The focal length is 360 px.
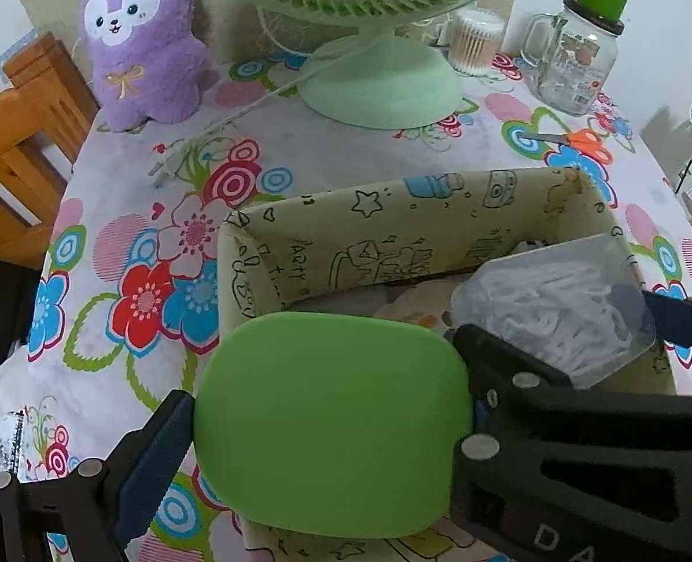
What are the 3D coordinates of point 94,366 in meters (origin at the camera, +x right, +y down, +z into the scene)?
(-0.193, 0.064, 0.217)

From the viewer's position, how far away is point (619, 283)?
0.132 meters

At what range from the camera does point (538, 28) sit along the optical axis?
0.291 metres

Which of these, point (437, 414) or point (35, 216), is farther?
point (35, 216)

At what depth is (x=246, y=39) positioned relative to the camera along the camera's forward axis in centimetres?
35.3

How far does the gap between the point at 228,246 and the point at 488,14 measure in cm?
40.9

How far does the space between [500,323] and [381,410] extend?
53 millimetres

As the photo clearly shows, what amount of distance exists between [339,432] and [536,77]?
17.38 inches

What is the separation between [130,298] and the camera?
24.1 cm

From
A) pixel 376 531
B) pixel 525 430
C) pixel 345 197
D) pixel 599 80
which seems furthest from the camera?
pixel 599 80

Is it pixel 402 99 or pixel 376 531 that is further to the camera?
pixel 402 99

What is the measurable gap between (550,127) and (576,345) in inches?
12.47

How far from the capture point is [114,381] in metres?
0.213

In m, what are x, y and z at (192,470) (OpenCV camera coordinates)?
(-0.098, 0.121, 0.189)

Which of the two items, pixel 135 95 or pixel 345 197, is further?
pixel 135 95

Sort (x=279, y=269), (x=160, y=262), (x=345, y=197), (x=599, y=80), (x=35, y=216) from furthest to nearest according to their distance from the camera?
(x=35, y=216), (x=599, y=80), (x=160, y=262), (x=279, y=269), (x=345, y=197)

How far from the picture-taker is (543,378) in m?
0.076

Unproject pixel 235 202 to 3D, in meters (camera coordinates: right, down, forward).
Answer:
(-0.090, -0.064, 0.276)

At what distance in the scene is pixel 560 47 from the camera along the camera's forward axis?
0.273m

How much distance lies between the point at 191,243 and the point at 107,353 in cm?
10.9

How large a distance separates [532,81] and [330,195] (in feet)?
1.256

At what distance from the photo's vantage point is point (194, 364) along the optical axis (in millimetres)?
220

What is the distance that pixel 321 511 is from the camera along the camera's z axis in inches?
3.69
